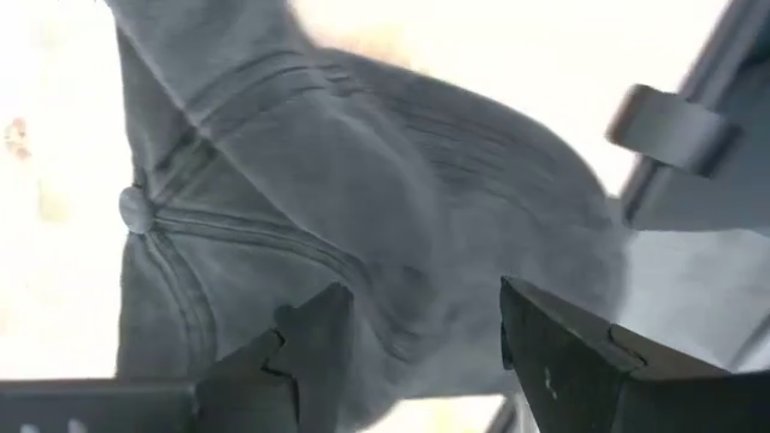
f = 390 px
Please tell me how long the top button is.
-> 1.9 centimeters.
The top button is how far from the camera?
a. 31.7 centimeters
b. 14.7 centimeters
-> b
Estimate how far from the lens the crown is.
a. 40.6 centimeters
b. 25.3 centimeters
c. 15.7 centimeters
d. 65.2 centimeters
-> c
